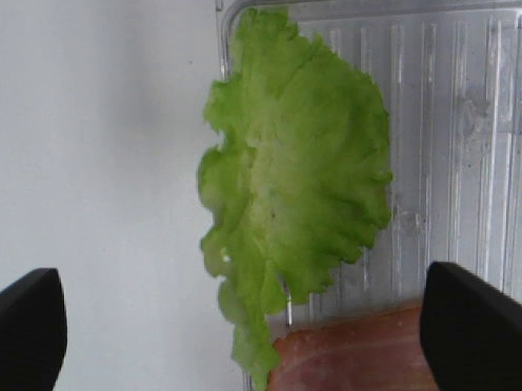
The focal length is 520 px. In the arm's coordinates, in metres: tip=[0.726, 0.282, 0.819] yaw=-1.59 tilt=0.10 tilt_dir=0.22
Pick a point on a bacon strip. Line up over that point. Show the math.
Bacon strip: at (362, 367)
Where the gripper would land: (243, 188)
Error right in the picture ~ 0.050 m
Error up in the picture ~ -0.073 m
Picture right, in the arm's axes = (cos(yaw), sin(yaw)) = (cos(-1.59), sin(-1.59)) = (-0.019, -1.000)
Picture up, in the arm's axes = (-sin(yaw), cos(yaw)) = (1.000, -0.019)
Move = error right * picture right + error up * picture up = 0.050 * (-0.019, -1.000) + (-0.073) * (1.000, -0.019) = (-0.074, -0.049) m
New position = tip + move = (0.726, 0.282) + (-0.074, -0.049) = (0.652, 0.233) m
Length of the move = sqrt((-0.074)**2 + (-0.049)**2) = 0.089 m
Lined up before moving (within 0.02 m)? 0.089 >= 0.02, so no
